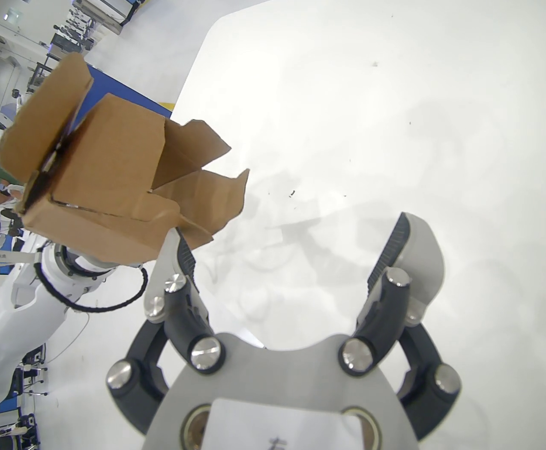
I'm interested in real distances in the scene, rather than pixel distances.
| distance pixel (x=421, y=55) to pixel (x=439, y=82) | 48mm |
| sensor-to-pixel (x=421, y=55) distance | 224mm |
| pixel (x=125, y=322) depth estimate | 2050mm |
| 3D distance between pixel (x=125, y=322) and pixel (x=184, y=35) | 3325mm |
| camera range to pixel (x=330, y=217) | 259mm |
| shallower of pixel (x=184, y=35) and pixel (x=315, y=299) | pixel (x=315, y=299) |
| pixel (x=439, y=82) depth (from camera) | 209mm |
